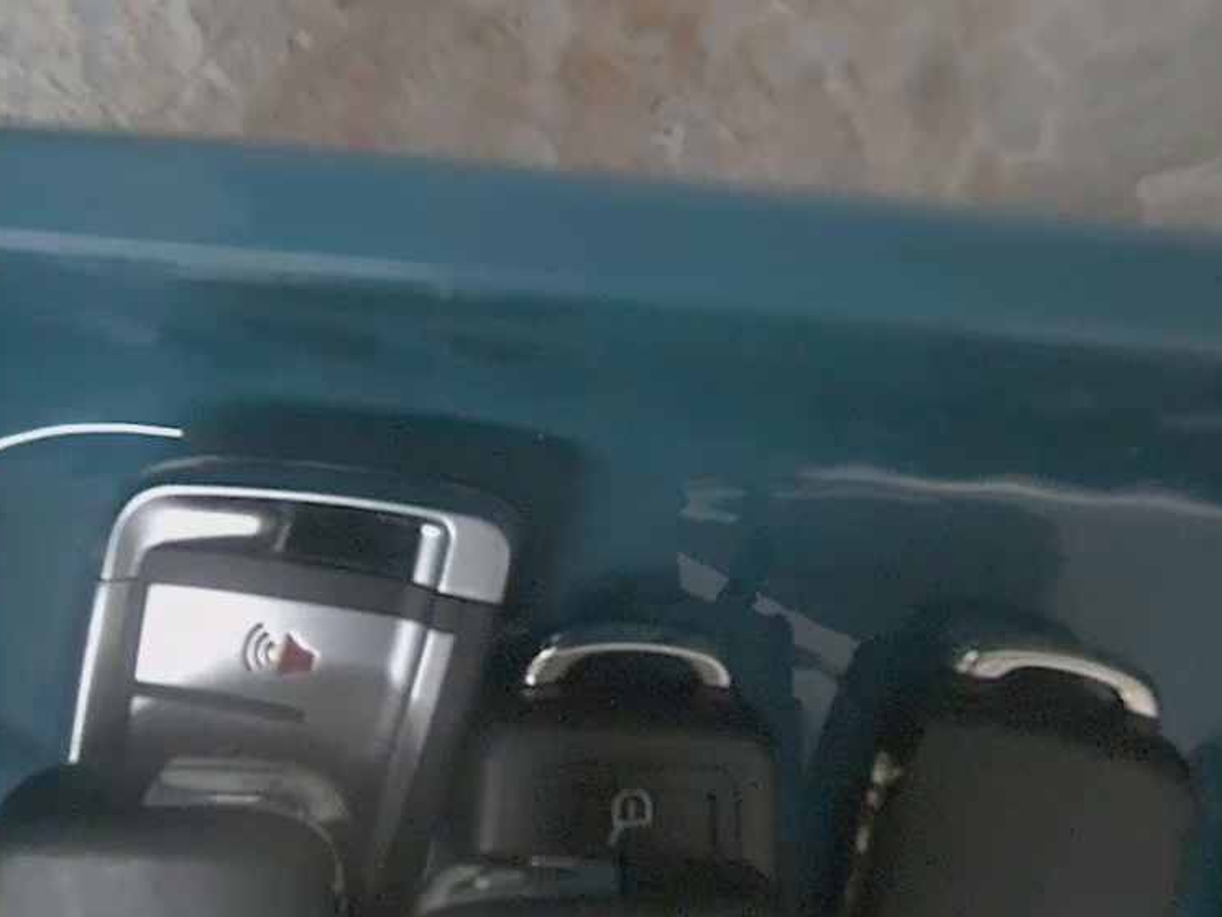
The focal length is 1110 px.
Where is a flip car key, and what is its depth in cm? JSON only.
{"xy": [1015, 881], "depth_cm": 11.4}
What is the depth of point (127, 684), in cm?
11.0
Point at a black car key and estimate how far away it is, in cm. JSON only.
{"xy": [621, 758], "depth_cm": 11.4}
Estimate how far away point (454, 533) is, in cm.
11.3
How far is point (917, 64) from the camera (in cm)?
12.1
